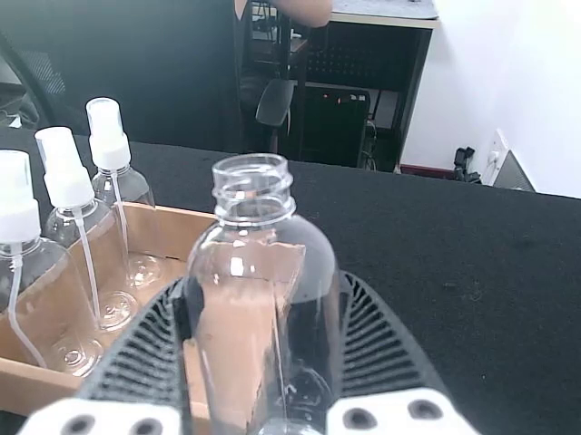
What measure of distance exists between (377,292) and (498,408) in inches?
4.33

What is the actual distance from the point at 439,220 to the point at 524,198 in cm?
10.8

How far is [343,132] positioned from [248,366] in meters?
1.627

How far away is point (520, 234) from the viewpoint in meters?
0.387

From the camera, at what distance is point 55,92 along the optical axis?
79.3 centimetres

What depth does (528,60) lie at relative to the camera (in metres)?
1.219

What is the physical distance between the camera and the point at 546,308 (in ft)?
1.032

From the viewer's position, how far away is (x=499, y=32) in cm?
139.4

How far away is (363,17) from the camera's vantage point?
1.420 m

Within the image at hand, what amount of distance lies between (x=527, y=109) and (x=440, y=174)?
0.530 m

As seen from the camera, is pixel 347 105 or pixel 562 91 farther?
pixel 347 105

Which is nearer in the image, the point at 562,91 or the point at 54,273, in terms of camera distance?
the point at 54,273

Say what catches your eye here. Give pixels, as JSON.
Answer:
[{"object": "clear uncapped bottle", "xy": [263, 308]}]

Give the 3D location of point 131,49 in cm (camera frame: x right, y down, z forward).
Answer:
(-26.3, -28.1, 70.9)

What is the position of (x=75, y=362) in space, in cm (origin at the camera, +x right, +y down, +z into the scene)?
(-13.1, 9.4, 26.0)

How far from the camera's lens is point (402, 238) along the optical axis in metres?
0.381

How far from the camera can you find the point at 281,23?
43.91 inches

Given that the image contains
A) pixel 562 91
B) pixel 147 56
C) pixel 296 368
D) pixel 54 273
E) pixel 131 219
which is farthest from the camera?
pixel 562 91
